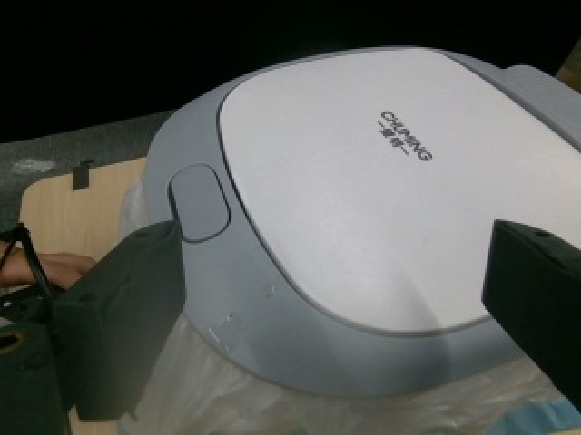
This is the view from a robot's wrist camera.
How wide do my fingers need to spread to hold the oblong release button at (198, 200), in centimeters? Approximately 2.2 centimeters.
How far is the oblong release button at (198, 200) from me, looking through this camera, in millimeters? Close to 159 millimeters.
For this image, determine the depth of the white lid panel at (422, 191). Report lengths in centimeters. Estimated at 15.9 centimeters.
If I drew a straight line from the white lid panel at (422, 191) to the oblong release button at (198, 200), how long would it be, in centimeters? Around 9.0 centimeters.
